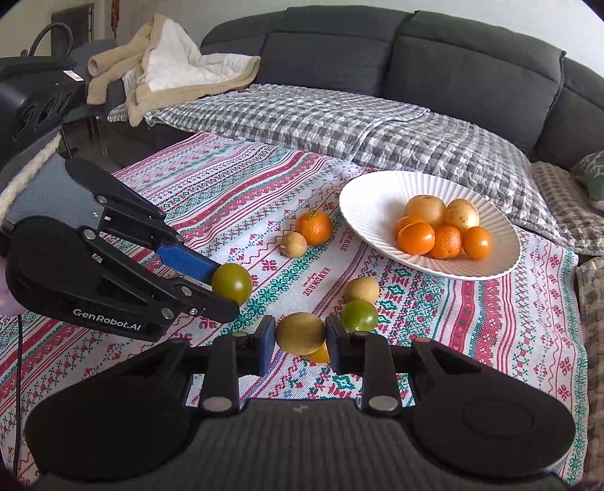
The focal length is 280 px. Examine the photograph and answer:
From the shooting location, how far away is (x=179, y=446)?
4.0cm

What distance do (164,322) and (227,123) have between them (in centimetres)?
58.8

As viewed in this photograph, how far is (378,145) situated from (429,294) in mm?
304

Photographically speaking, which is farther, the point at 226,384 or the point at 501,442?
the point at 226,384

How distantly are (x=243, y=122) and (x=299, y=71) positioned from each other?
1.948ft

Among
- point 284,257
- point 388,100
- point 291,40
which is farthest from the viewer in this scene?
point 291,40

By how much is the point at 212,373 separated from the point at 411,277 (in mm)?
214

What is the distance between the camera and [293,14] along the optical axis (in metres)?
0.925

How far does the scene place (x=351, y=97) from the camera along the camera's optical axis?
77.0 centimetres

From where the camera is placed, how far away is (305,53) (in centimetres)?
91.0

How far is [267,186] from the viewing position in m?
0.389

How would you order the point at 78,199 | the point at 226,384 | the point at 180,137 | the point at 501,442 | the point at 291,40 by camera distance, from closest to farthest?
the point at 501,442, the point at 226,384, the point at 78,199, the point at 180,137, the point at 291,40

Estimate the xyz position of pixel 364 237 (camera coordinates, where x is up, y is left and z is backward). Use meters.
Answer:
(0.017, -0.056, -0.238)

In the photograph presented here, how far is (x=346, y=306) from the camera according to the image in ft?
0.697

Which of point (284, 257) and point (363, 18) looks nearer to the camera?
point (284, 257)

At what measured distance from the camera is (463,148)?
16.36 inches

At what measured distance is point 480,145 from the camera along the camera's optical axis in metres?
0.506

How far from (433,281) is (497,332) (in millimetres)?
79

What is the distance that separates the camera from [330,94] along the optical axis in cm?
78.1

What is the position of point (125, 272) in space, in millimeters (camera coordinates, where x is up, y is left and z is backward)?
(-8, 84, -118)

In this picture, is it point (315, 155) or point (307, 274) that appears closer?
point (307, 274)

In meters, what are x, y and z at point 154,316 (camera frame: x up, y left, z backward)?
(-0.026, 0.064, -0.110)

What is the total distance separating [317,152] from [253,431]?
48.5cm
